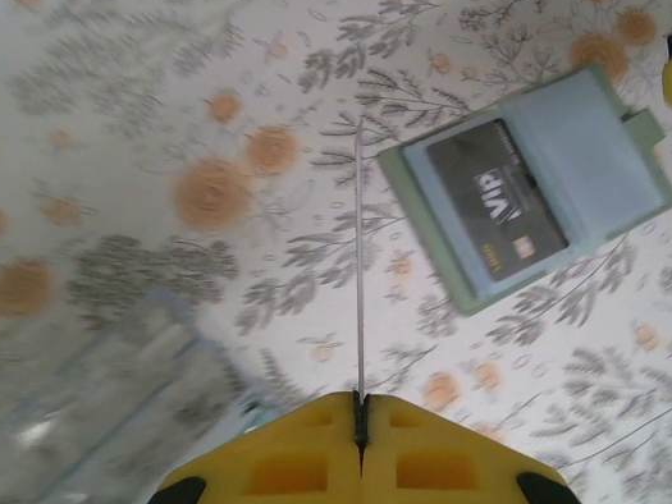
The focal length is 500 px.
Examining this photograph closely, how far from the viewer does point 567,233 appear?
28.0 cm

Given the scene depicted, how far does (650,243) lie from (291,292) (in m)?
0.216

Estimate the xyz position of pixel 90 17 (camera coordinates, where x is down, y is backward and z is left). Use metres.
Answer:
(-0.137, -0.290, 0.144)

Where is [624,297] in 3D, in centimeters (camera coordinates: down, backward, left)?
(2.6, -28.4, -16.7)

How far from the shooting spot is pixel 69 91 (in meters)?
0.280

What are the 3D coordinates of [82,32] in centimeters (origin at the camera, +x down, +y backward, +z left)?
(-12.7, -28.7, 14.7)

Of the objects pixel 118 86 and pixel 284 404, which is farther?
pixel 118 86

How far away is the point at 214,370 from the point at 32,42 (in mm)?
213

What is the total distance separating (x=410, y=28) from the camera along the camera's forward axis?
1.007 ft

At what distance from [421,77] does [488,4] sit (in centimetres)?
7.3

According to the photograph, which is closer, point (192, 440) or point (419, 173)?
point (192, 440)

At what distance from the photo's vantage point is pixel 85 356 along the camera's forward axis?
25.4 cm

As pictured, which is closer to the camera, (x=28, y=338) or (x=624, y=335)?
(x=28, y=338)

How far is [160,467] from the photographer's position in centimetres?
24.7

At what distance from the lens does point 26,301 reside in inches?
10.09

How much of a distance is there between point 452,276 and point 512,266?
3.4cm

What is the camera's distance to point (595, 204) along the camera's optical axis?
0.933 feet

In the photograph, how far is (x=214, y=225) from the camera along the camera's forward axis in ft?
0.893

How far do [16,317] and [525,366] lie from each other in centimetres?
26.7

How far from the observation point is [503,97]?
0.997 feet

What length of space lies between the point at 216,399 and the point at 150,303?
0.197 ft
